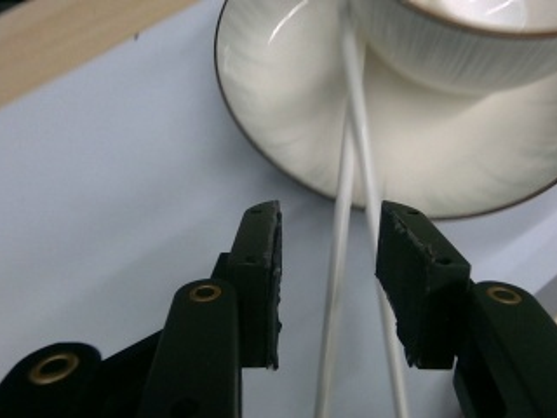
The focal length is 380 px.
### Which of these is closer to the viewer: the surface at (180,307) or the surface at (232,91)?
The surface at (180,307)

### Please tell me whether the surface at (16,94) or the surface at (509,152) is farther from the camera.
The surface at (16,94)

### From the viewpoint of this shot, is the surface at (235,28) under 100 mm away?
No

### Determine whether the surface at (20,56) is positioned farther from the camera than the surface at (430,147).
Yes

